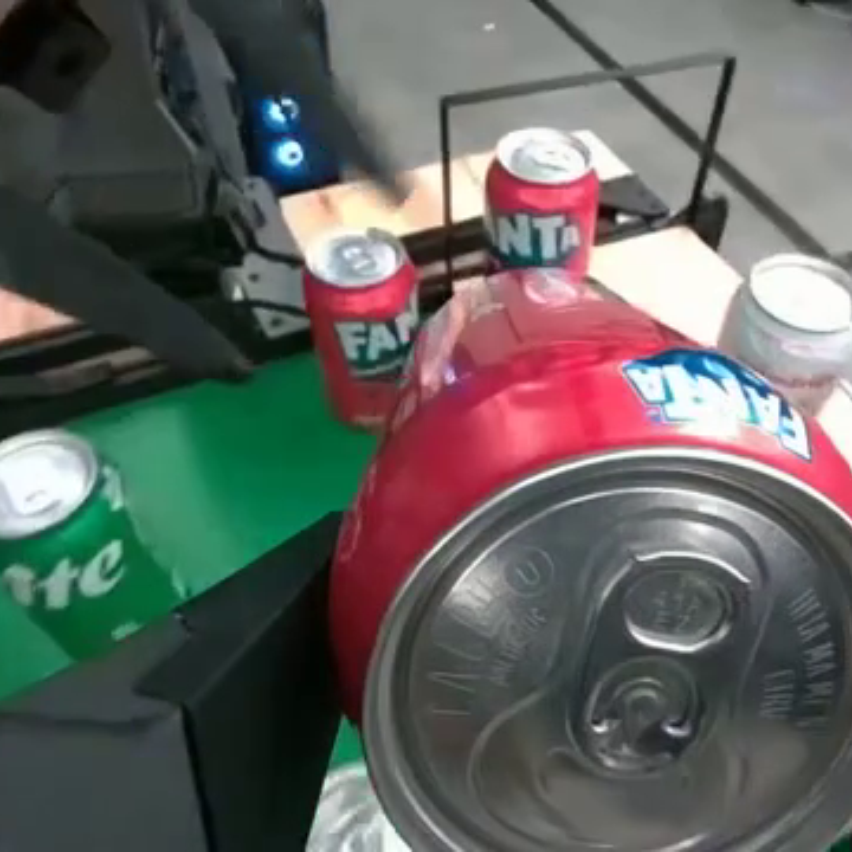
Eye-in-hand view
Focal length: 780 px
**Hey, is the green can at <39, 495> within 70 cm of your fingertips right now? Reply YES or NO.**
YES

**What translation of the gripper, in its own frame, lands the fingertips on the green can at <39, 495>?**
22.0 cm to the left, 8.6 cm down, 19.0 cm forward

